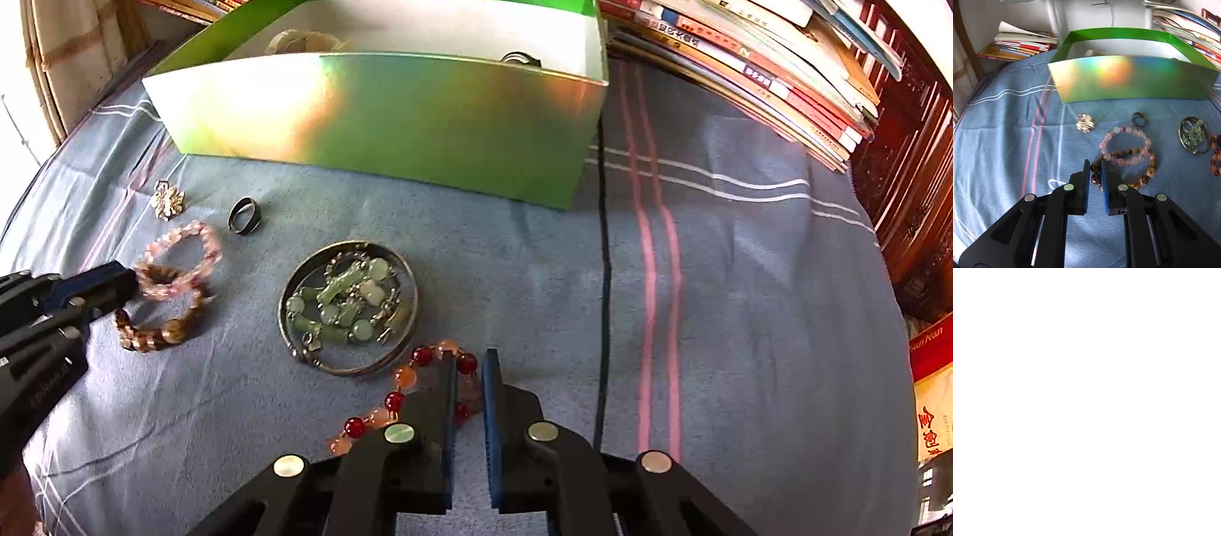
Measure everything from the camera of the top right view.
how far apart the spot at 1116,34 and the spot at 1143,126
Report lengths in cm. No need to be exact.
That's roughly 25 centimeters.
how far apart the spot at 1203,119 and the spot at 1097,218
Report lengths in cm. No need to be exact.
That's roughly 21 centimeters.
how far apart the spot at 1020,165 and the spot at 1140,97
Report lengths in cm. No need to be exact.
That's roughly 20 centimeters.
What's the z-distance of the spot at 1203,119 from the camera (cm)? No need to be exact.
Roughly 14 centimeters from the viewpoint.
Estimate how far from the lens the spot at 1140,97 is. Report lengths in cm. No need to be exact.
It's 18 centimeters away.
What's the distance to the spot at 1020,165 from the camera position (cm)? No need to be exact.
15 centimeters, roughly.
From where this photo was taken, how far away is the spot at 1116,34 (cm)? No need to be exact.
Maybe 24 centimeters.
